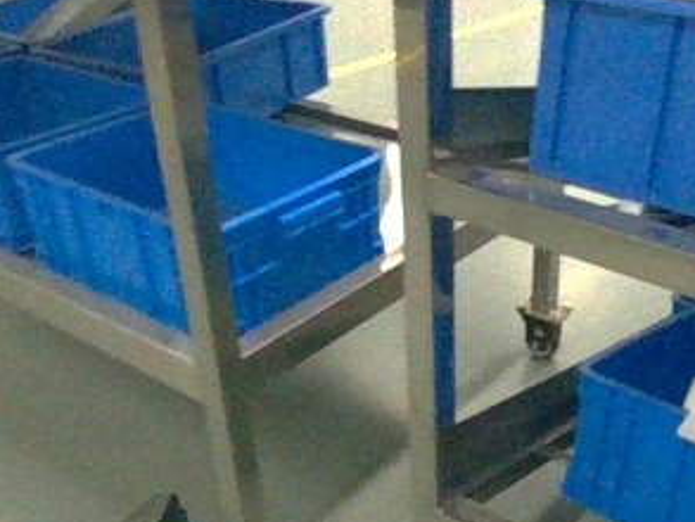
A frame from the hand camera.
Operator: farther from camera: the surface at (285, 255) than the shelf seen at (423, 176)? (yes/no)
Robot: Yes.
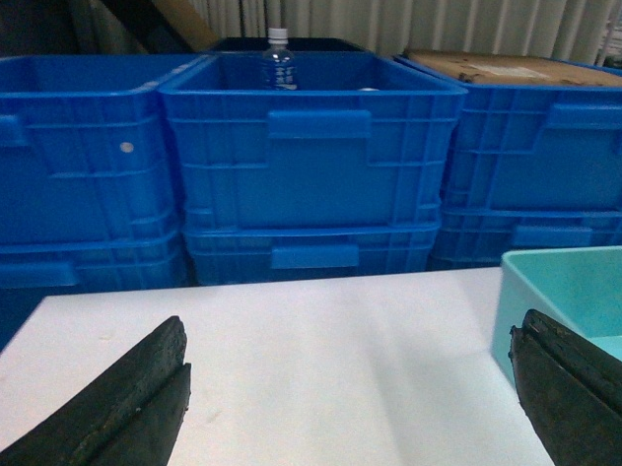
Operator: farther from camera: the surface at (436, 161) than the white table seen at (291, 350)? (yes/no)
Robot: Yes.
